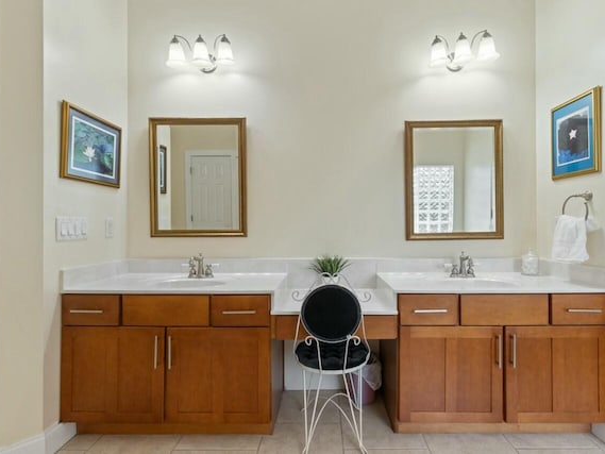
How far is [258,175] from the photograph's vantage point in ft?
8.36

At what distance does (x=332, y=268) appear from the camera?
94.7 inches

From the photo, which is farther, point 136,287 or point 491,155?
point 491,155

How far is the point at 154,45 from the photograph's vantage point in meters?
2.58

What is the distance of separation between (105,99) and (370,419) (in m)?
2.63

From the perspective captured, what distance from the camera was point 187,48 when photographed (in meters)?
2.58

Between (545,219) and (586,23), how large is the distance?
3.90 ft

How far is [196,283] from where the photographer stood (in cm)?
234

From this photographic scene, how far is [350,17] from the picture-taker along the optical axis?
8.23ft

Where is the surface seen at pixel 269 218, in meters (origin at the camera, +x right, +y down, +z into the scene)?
(-0.23, -0.06, 2.54)

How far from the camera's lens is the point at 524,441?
185 centimetres

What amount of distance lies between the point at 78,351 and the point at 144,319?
39 centimetres

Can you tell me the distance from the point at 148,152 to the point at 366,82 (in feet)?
5.41

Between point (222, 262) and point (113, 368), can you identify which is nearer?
point (113, 368)

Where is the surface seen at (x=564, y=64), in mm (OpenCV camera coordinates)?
(1659, -1031, 2154)

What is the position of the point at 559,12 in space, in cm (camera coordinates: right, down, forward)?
(167, -139, 221)

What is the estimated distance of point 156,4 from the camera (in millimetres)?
2572

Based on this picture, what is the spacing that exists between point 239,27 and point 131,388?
2444 mm

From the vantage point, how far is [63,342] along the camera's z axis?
1967mm

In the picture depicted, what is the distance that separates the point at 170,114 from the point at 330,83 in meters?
1.17

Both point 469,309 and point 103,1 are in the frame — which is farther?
point 103,1
